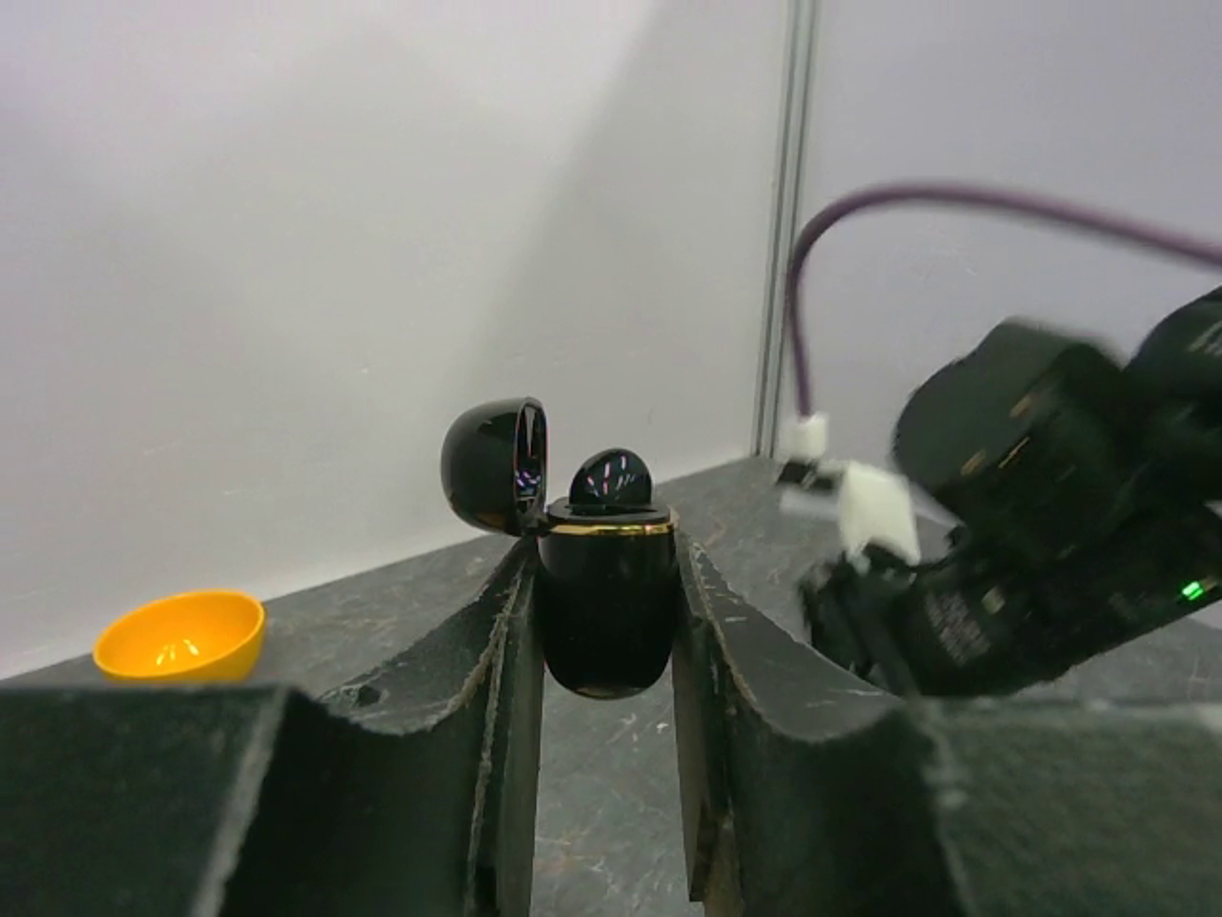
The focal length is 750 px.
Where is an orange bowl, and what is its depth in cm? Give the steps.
Position in the image: (193, 635)
Edge pixels: (102, 636), (262, 636)
Size in pixels = 262 − 102 = 160 px
Real size ≈ 11.5 cm
Distance from the camera = focal length × real size / size in pixels = 750 × 11.5 / 160 = 53.9 cm
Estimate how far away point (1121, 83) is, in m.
0.69
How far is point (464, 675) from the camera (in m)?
0.08
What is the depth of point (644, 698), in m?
0.58
